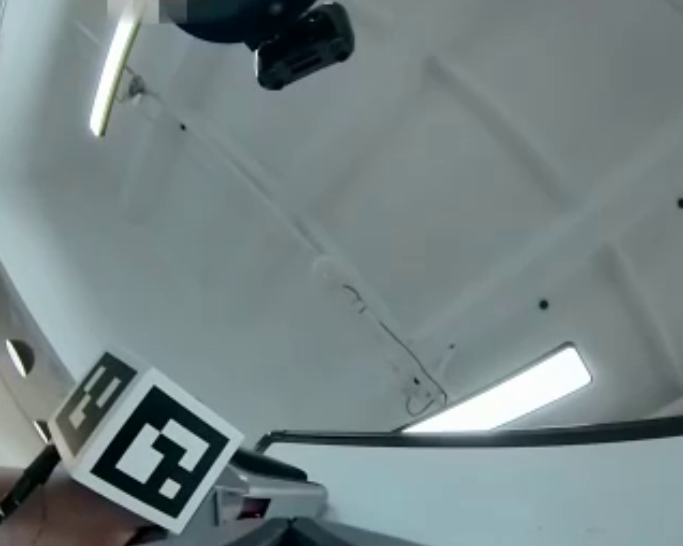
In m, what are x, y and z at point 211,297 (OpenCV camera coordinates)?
(-1.336, 0.219, 3.190)

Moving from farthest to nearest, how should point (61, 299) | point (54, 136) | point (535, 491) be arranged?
point (54, 136), point (61, 299), point (535, 491)

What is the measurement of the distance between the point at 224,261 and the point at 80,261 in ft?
4.733

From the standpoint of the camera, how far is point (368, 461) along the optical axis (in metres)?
0.276

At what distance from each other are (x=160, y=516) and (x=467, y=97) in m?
2.458

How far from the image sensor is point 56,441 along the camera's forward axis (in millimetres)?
114

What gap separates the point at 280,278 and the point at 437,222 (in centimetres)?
136.7

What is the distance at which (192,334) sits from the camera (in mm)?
2978

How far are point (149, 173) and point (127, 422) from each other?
3.598 meters

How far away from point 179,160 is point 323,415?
9.342 ft

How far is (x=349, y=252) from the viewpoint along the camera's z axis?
2.594 meters

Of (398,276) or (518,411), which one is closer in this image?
(518,411)

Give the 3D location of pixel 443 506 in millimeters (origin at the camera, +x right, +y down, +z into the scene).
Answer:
(82, 165, 196)

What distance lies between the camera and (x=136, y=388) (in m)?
0.124

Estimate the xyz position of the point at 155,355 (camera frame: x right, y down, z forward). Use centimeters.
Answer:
(-170.1, 69.9, 259.3)

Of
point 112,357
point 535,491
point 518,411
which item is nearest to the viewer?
point 112,357

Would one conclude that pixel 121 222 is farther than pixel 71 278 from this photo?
Yes

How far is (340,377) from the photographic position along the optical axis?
276.1cm

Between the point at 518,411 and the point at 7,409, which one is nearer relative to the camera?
the point at 518,411

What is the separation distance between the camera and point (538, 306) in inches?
79.67

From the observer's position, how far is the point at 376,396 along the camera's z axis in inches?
103.62

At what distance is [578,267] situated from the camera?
1.879 metres

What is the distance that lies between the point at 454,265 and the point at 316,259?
1060mm
